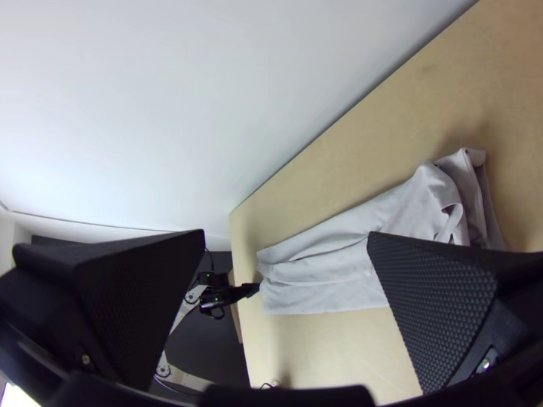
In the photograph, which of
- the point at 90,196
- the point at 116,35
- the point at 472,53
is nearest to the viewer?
the point at 472,53

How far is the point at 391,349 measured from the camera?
35.4 centimetres

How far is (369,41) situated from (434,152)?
0.696 feet

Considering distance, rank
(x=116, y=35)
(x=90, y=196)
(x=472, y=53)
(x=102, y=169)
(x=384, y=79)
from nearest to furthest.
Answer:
(x=472, y=53) → (x=116, y=35) → (x=384, y=79) → (x=102, y=169) → (x=90, y=196)

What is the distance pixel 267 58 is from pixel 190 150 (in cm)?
30.7

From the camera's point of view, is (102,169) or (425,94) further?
(102,169)

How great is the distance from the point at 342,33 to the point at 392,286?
0.39 m

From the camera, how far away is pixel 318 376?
510 mm

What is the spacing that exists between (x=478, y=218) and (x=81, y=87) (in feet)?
2.12

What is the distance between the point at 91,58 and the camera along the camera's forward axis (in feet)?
0.96

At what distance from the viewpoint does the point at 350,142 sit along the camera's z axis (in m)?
0.47

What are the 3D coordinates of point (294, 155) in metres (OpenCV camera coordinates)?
(0.060, -0.126, 0.671)

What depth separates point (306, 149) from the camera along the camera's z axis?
0.60 m

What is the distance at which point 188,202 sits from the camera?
34.70 inches

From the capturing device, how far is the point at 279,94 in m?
0.46

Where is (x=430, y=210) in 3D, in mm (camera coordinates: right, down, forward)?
(206, 15, 294)

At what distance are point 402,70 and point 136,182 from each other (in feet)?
2.46

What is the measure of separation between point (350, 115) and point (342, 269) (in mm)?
299

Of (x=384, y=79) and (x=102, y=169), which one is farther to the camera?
(x=102, y=169)

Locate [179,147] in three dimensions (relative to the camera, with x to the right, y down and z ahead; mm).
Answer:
(-217, -127, 574)

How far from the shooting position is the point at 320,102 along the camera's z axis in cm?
48.7

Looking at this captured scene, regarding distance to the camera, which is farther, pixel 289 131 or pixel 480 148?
pixel 289 131

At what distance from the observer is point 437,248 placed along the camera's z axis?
65 millimetres
